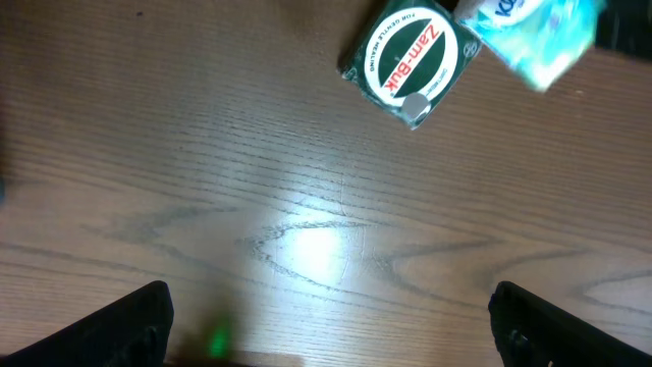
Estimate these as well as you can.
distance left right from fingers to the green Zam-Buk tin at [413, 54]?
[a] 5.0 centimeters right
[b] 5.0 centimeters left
[a]
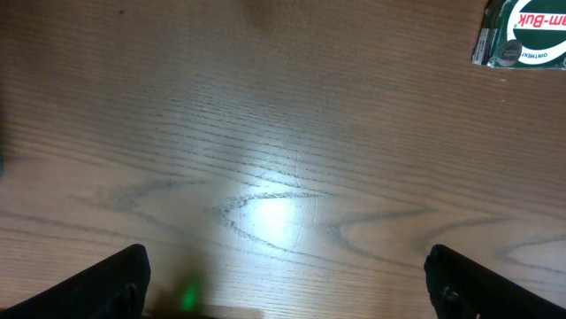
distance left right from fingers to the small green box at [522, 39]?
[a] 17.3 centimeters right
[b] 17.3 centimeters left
[a]
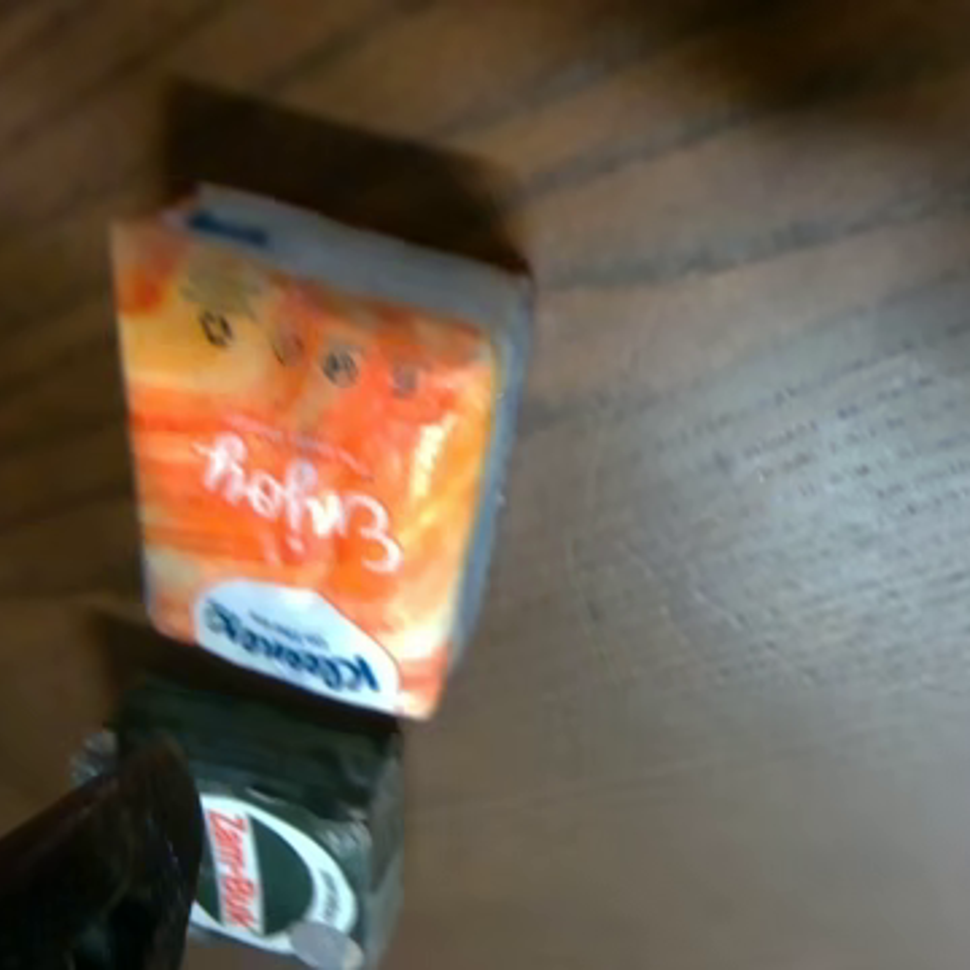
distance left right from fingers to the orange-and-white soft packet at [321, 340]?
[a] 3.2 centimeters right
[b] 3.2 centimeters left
[b]
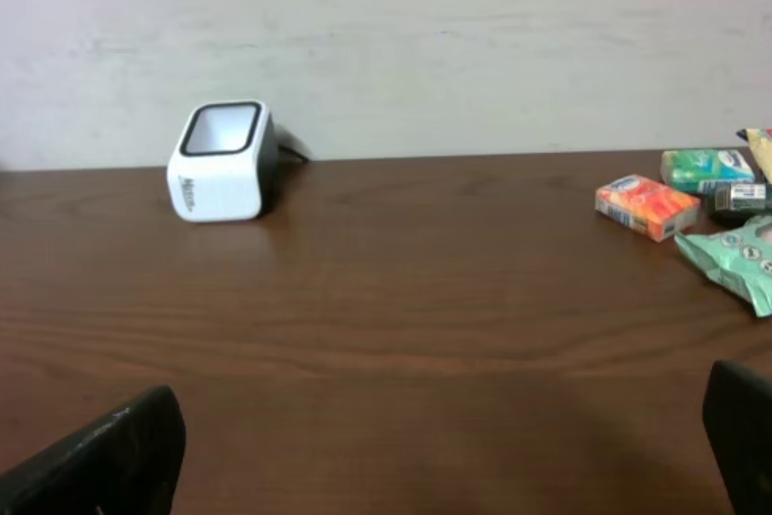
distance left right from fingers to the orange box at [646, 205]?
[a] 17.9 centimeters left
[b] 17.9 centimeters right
[b]
